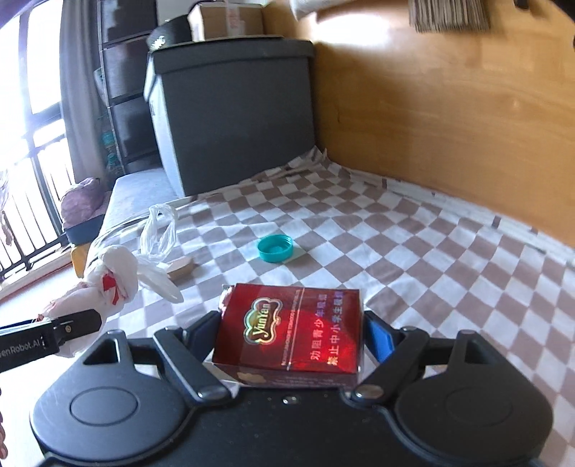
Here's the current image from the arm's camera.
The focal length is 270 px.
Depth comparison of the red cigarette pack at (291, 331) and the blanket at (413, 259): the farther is the blanket.
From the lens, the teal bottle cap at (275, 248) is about 14.7 inches away.
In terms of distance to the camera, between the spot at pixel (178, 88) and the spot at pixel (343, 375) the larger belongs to the spot at pixel (178, 88).
